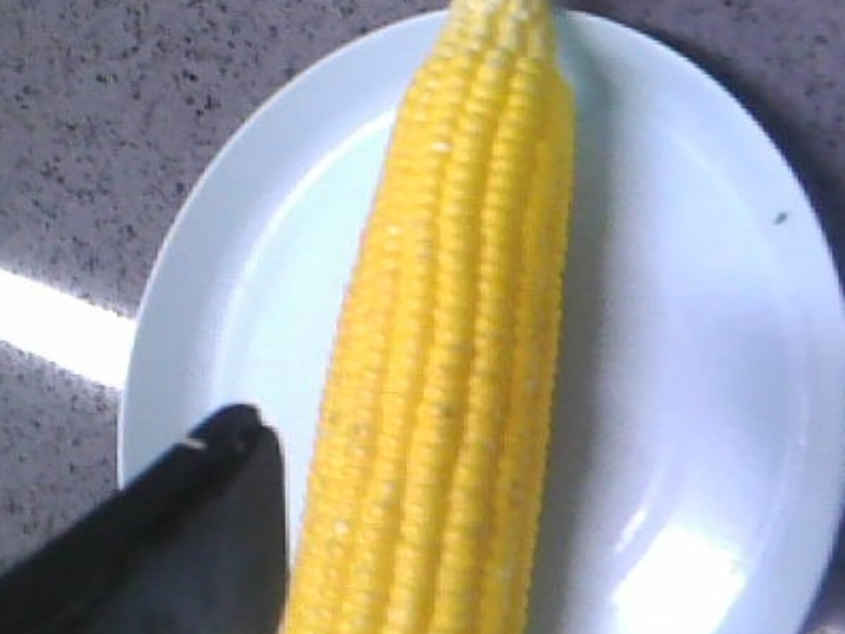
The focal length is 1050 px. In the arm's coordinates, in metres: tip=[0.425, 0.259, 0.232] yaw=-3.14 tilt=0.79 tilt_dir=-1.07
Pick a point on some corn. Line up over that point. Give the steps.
Corn: pixel (452, 405)
Spot straight below the gripper: (815, 492)
Gap right in the image ≈ -0.060 m
Gap up in the image ≈ 0.017 m
Image right, in the arm's axes = (cos(yaw), sin(yaw)) = (cos(-3.14), sin(-3.14)) = (-1.000, -0.002)
Image up, in the arm's axes = (-sin(yaw), cos(yaw)) = (0.002, -1.000)
Move = gap right × image right + gap up × image up = -0.060 × (-1.000, -0.002) + 0.017 × (0.002, -1.000) = (0.060, -0.017) m
New position = tip + move = (0.425, 0.259) + (0.060, -0.017) = (0.485, 0.242) m
Distance to move = √(0.060² + (-0.017)²) = 0.062 m
Lined up already (within 0.02 m)? 0.062 ≥ 0.02, so no
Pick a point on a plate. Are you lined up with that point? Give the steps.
Plate: pixel (716, 341)
Spot straight below the gripper: (815, 492)
Gap right in the image ≈ -0.020 m
Gap up in the image ≈ 0.031 m
Image right, in the arm's axes = (cos(yaw), sin(yaw)) = (cos(-3.14), sin(-3.14)) = (-1.000, -0.002)
Image up, in the arm's axes = (-sin(yaw), cos(yaw)) = (0.002, -1.000)
Move = gap right × image right + gap up × image up = -0.020 × (-1.000, -0.002) + 0.031 × (0.002, -1.000) = (0.020, -0.031) m
New position = tip + move = (0.425, 0.259) + (0.020, -0.031) = (0.445, 0.228) m
Distance to move = √(0.020² + (-0.031)²) = 0.037 m
Lined up (within 0.02 m)? 0.037 ≥ 0.02, so no
